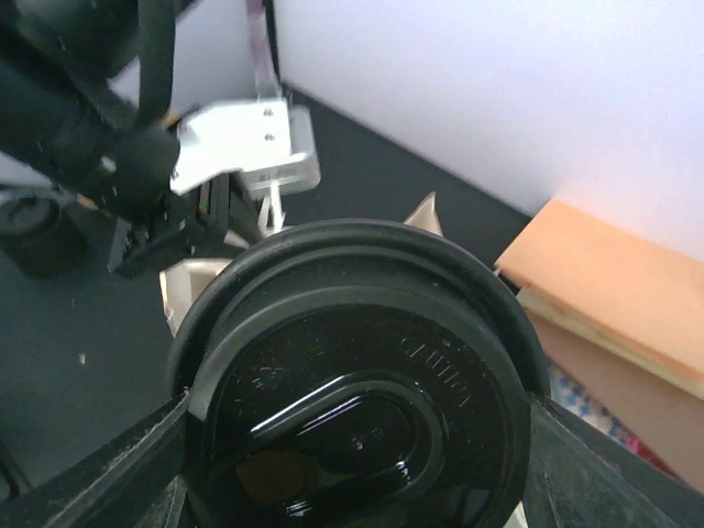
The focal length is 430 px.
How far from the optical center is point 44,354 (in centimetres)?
52.7

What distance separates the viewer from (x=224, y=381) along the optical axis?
80 millimetres

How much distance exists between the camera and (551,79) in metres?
0.576

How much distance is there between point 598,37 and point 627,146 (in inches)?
5.70

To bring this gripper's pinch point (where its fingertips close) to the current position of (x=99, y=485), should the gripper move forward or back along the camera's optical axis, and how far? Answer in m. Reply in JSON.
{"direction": "back", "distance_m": 0.039}

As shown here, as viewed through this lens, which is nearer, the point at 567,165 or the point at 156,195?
the point at 156,195

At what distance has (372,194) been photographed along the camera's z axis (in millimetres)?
717

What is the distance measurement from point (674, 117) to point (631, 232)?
17.6 centimetres

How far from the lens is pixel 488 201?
0.721 m

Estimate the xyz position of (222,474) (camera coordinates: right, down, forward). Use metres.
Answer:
(-0.025, 0.041, 0.085)

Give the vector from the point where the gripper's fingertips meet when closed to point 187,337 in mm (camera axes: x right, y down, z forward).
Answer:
(-39, -17, 1)

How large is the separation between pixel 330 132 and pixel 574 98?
41.2 centimetres

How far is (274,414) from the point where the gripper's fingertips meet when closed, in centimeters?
2.0

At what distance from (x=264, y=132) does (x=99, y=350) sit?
1.464 ft

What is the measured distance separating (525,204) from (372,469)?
710mm

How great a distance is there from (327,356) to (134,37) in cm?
16.8

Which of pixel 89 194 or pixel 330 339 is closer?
pixel 330 339

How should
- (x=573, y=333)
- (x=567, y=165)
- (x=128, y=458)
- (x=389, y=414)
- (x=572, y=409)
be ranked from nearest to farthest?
(x=128, y=458), (x=389, y=414), (x=572, y=409), (x=573, y=333), (x=567, y=165)

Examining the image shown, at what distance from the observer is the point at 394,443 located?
0.089m

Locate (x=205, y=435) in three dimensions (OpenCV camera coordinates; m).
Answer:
(-0.026, 0.031, 0.078)

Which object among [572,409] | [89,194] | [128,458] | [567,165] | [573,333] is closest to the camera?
[128,458]

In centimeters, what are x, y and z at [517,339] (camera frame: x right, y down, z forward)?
(3.8, 1.7, 9.6)

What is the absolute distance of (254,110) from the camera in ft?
0.766

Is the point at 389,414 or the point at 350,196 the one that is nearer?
the point at 389,414

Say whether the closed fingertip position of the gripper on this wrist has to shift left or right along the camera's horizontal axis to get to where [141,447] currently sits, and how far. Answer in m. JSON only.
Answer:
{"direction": "left", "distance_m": 0.034}

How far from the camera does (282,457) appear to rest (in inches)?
3.47

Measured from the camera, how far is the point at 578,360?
0.513m
